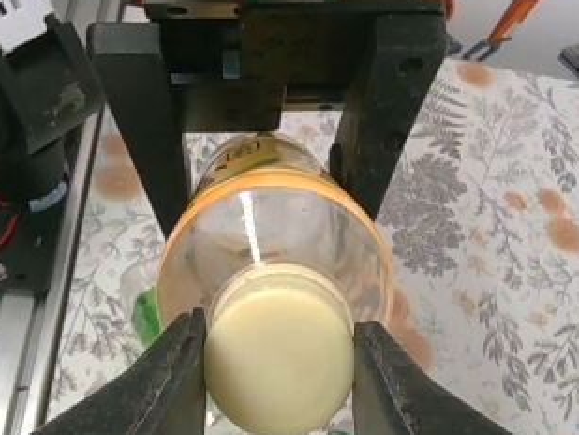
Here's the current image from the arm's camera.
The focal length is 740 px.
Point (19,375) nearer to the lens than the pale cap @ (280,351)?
No
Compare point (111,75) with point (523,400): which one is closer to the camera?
Point (111,75) is closer to the camera.
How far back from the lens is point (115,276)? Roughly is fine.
Depth: 0.55 m.
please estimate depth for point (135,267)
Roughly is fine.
It's 0.56 m away.
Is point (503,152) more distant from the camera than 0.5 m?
Yes
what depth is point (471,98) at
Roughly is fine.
Estimated at 0.78 m.
